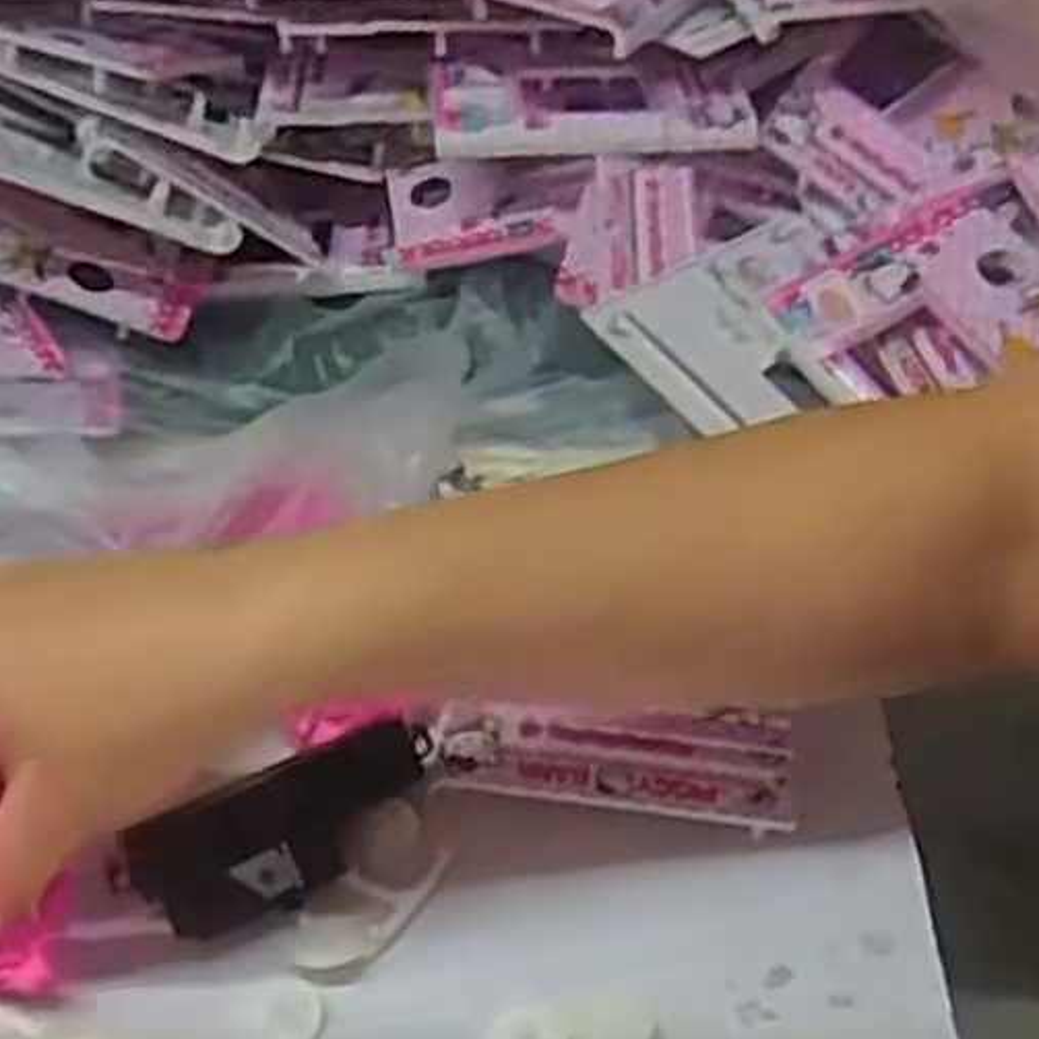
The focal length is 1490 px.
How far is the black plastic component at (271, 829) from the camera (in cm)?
46.5
